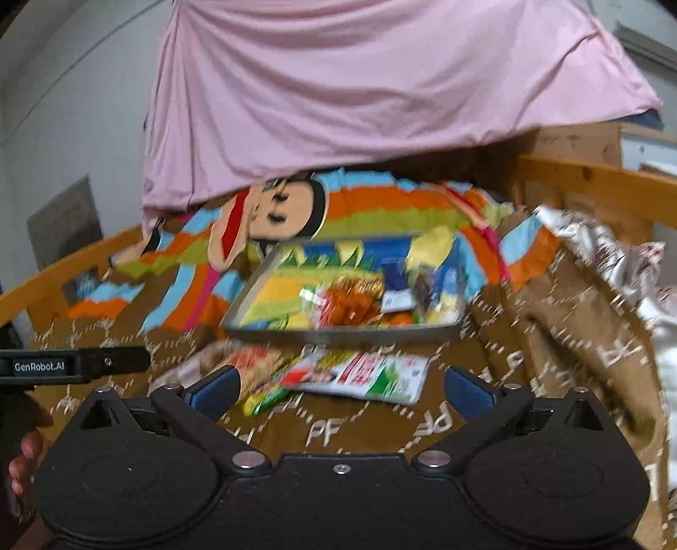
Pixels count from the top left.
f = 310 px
Is the surface at (463, 190) more distant from the camera than 2m? (Y/N)

N

What depth does the camera see the surface at (369, 157) at? In meters, please.

0.713m

Tell me the depth offset from the surface at (390, 347) to the surface at (174, 338). In meters, please.

0.076m

What's the distance to the surface at (126, 206) from the camera position? In meters, please.

1.196m

Which lies at the greater depth: the surface at (438, 284) or the surface at (185, 157)?

the surface at (185, 157)

What's the spatial distance between the surface at (126, 206) and the surface at (185, 157)? In meters, please.

0.579m

If you measured straight from the surface at (463, 190) to the surface at (438, 284) with a ruler, what would you get? In meters, please.

0.335m

